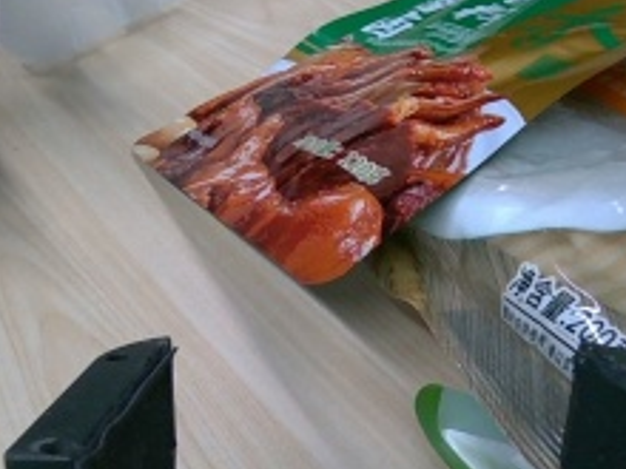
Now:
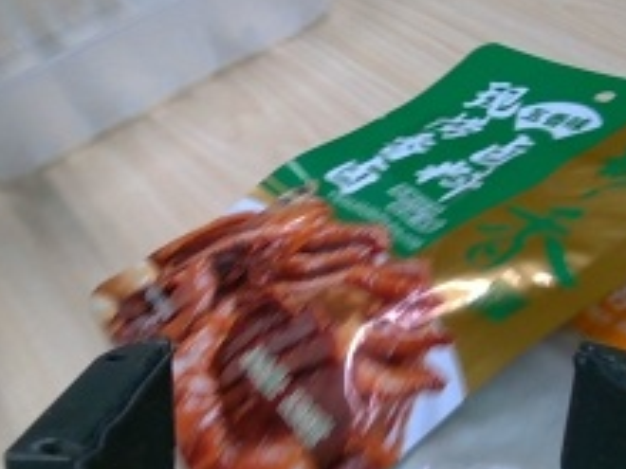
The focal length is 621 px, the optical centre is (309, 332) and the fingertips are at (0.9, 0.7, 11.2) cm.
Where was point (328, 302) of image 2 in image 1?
[377, 96]
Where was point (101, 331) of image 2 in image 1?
[143, 169]
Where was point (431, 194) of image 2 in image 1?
[467, 24]
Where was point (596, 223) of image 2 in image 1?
out of view
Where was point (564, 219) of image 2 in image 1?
[608, 13]
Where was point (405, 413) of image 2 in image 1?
[466, 146]
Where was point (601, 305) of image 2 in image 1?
out of view
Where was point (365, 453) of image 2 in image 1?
[428, 180]
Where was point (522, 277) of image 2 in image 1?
[569, 49]
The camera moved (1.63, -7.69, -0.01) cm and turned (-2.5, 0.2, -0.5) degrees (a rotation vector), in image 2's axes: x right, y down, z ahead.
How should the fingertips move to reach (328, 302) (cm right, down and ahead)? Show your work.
Same point in image 1: (377, 96)
Lens distortion: small
With the camera's turn undone = (377, 96) rotated by (2.5, -0.2, 0.5) degrees = (378, 65)
Parallax in y = 65 - 302 = -237 px
Pixels from centre = 65 - 332 = -267 px
Depth = (focal length × move down - pixels from centre × move ahead) / parallax = (621 × (-7.69) - (-267) × (-0.01)) / (-237) = (-4775.49 - 2.67) / (-237) = -4778.16 / (-237) = 20.2 cm
Right of the camera = (x - centre x) × depth / focal length = (328 - 309) × 20.2 / 621 = 0.6 cm
Down from the camera = (y - centre y) × depth / focal length = (302 - 332) × 20.2 / 621 = -1.0 cm
From the fingertips = (right, down, depth) - fingertips = (0.6, -1.0, 20.2) - (0.9, 0.7, 11.2) = (-0.3, -1.7, 9.0) cm
Between the fingers? no
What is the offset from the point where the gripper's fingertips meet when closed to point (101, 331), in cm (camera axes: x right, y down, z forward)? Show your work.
Same point in image 1: (143, 169)
Lens distortion: small
With the camera's turn undone = (143, 169) rotated by (2.5, -0.2, 0.5) degrees = (140, 138)
Parallax in y = 138 - 331 = -193 px
Pixels from centre = 138 - 332 = -194 px
Depth = (focal length × move down - pixels from centre × move ahead) / parallax = (621 × (-7.69) - (-194) × (-0.01)) / (-193) = (-4775.49 - 1.94) / (-193) = -4777.43 / (-193) = 24.8 cm
Right of the camera = (x - centre x) × depth / focal length = (101 - 309) × 24.8 / 621 = -8.3 cm
Down from the camera = (y - centre y) × depth / focal length = (331 - 332) × 24.8 / 621 = 0.0 cm
From the fingertips = (right, down, depth) - fingertips = (-8.3, 0.0, 24.8) - (0.9, 0.7, 11.2) = (-9.2, -0.7, 13.6) cm
Between the fingers? no
